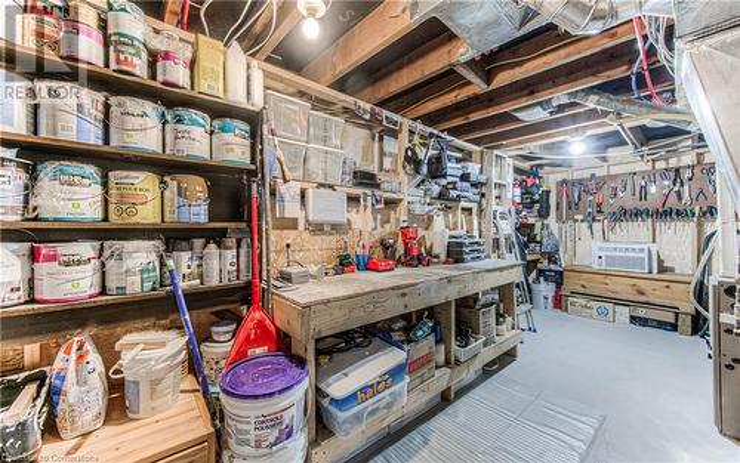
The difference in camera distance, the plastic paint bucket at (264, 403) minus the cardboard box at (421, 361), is -0.646 metres.
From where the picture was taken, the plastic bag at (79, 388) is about 0.962 metres away.
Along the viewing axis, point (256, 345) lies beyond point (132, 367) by 0.234 metres.
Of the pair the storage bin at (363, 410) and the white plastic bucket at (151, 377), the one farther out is the storage bin.
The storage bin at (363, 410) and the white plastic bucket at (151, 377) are 0.732 metres apart.
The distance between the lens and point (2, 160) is 0.949 metres.
